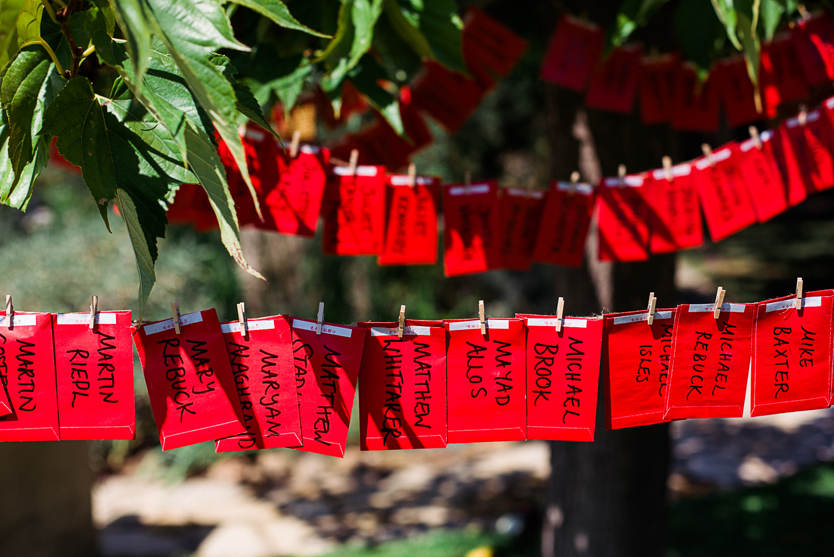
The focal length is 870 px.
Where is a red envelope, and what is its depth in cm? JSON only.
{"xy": [188, 381], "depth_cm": 78.2}
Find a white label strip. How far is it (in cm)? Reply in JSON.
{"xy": [641, 318], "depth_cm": 81.9}
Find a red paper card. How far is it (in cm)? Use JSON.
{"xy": [326, 381], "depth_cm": 79.6}
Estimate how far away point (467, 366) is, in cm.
81.0
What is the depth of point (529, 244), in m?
1.045
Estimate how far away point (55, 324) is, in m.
0.775
